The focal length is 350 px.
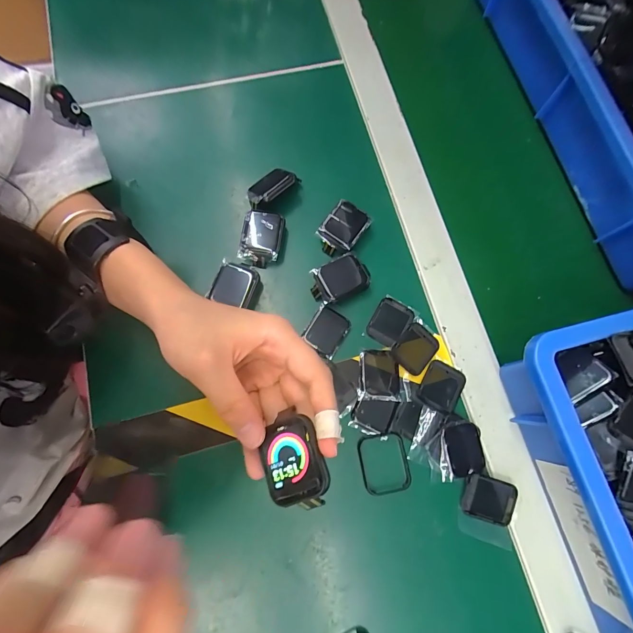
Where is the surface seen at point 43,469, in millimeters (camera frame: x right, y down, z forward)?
(-206, 116, 269)

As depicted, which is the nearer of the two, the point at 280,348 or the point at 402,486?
the point at 280,348

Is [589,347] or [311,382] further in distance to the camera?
[589,347]

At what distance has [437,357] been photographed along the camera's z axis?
30.2cm

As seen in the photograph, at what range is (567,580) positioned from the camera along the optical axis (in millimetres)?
266

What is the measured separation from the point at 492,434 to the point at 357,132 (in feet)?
1.065

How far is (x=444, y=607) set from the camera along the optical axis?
267 millimetres

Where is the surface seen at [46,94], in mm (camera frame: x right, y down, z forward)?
(-203, -167, 261)

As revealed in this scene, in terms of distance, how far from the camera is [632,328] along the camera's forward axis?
23.7cm

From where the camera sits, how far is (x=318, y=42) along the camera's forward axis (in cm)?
40.3

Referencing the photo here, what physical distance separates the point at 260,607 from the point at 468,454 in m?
0.714

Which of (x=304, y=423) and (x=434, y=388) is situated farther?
(x=434, y=388)

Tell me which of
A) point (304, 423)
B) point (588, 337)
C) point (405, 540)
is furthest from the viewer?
point (405, 540)

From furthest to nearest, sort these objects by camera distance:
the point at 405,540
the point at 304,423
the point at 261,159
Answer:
the point at 261,159 > the point at 405,540 > the point at 304,423

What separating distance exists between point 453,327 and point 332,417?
0.170 m

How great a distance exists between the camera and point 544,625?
25.9 centimetres

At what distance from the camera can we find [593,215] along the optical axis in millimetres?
331

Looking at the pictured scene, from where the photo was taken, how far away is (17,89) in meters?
0.241

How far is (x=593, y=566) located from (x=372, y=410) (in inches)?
7.11

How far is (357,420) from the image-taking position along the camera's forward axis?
286 millimetres

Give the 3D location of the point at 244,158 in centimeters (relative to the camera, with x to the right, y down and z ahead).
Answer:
(-11.0, -24.2, 53.1)

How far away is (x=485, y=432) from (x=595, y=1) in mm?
401

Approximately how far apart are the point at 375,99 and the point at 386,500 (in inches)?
15.85
